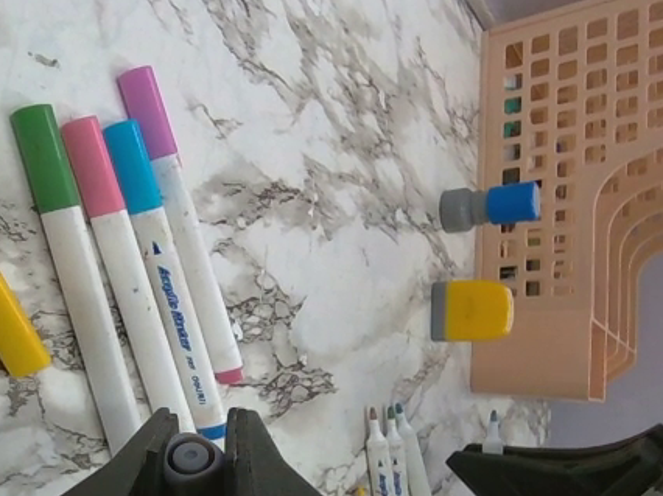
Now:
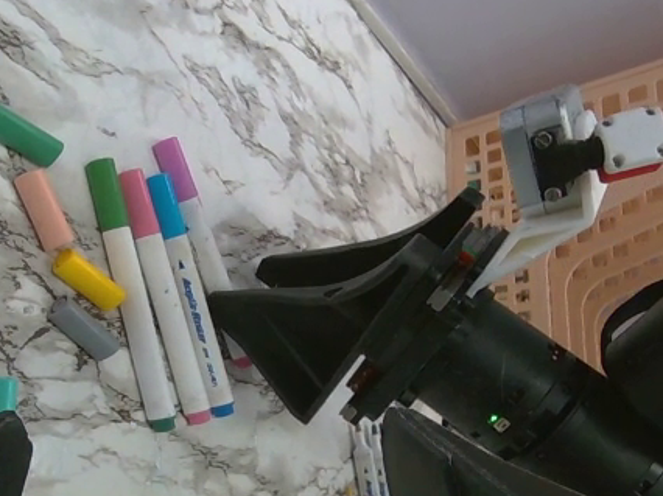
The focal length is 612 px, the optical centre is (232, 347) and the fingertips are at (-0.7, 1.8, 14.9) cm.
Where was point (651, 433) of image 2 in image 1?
out of view
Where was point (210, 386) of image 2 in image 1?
[197, 404]
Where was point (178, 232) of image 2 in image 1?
[150, 204]
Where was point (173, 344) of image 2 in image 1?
[146, 357]
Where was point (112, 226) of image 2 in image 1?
[54, 205]
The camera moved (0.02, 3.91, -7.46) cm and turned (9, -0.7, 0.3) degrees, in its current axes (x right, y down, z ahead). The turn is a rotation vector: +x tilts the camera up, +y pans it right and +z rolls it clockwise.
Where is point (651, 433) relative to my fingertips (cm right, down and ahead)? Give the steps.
Match in image 1: out of view, so can't triangulate
Depth by eye ≈ 23.9 cm
Right of the camera ≈ 16.6 cm
Down from the camera ≈ 3.4 cm
From the fingertips = (right, down, depth) − fingertips = (16.6, 3.4, 23.9) − (-0.7, 1.8, 14.9) = (17.3, 1.6, 9.0) cm
Would the fingertips close on that exact spot? no
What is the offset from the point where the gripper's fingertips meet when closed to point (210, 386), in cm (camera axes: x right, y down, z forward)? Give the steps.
Match in image 1: (197, 404)
Lens distortion: small
Corrected for the turn = (197, 404) rotated by (-9, 0.7, -0.3) degrees = (204, 503)
Parallax in y = 503 − 386 = 117 px
Pixels from centre = 503 − 347 = 156 px
Depth = (focal length × move down − pixels from centre × move ahead) / parallax = (612 × 3.91 − 156 × (-7.46)) / 117 = (2392.92 − (-1163.76)) / 117 = 3556.68 / 117 = 30.4 cm
Right of the camera = (x − centre x) × depth / focal length = (210 − 232) × 30.4 / 612 = -1.1 cm
Down from the camera = (y − centre y) × depth / focal length = (386 − 347) × 30.4 / 612 = 1.9 cm
From the fingertips = (right, down, depth) − fingertips = (-1.1, 1.9, 30.4) − (-0.7, 1.8, 14.9) = (-0.4, 0.1, 15.5) cm
Would the fingertips close on that exact spot? no
